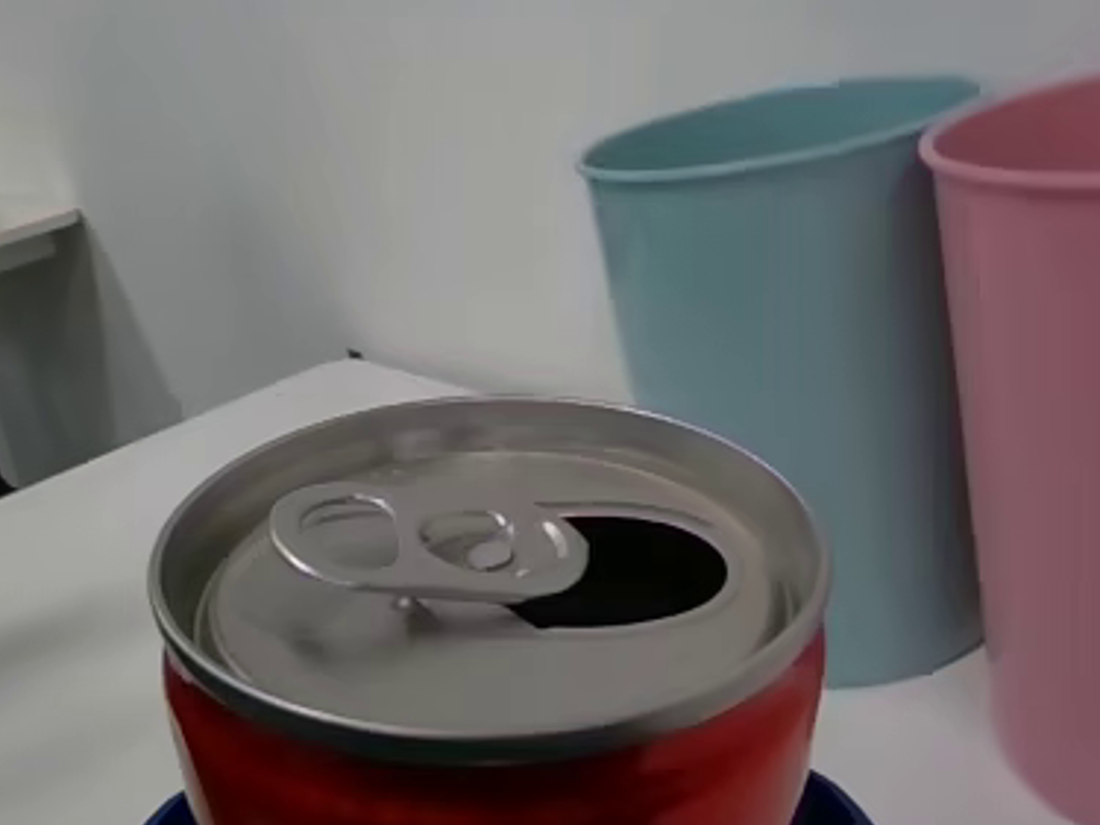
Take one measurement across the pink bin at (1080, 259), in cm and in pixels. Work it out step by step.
True size ≈ 25.2 cm
Edges: (1067, 83), (1067, 814)
Size in the image = 814 − 83 = 731 px
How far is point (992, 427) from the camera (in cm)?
35.8
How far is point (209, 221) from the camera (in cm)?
123.4
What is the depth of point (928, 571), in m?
0.46
